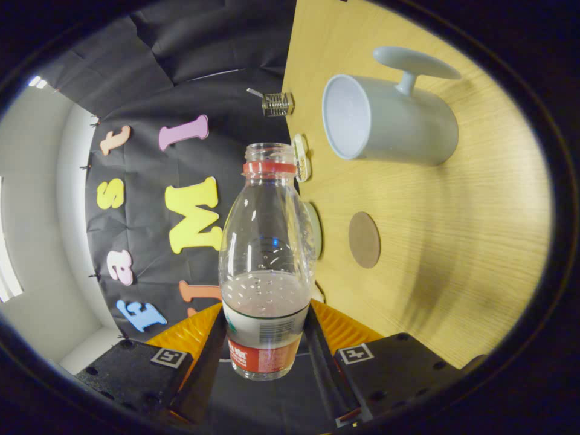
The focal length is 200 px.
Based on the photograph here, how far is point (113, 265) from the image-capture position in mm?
783

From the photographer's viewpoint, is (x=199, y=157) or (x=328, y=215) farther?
(x=199, y=157)

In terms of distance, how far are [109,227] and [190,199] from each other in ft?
1.906

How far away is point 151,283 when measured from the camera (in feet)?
2.661

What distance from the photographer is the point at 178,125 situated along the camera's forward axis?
30.90 inches

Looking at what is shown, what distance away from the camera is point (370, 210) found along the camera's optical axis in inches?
10.67

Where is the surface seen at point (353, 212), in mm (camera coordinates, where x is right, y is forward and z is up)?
(109, 325, 11)

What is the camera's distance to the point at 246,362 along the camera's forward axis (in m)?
0.105

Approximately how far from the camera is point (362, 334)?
8.8cm

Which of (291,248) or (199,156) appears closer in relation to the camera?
(291,248)

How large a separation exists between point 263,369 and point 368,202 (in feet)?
0.864

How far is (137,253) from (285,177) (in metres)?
1.082

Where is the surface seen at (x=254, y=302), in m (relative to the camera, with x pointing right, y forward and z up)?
(-0.018, 0.097, -0.053)

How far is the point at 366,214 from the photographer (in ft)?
0.912

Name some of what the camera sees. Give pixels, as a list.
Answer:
- pale grey cup (389, 124)
- round brown coaster (364, 240)
- clear plastic bottle (266, 242)
- wooden table (474, 242)

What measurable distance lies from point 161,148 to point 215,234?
58.5 cm

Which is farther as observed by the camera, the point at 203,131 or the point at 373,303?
the point at 203,131

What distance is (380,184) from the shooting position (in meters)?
0.238
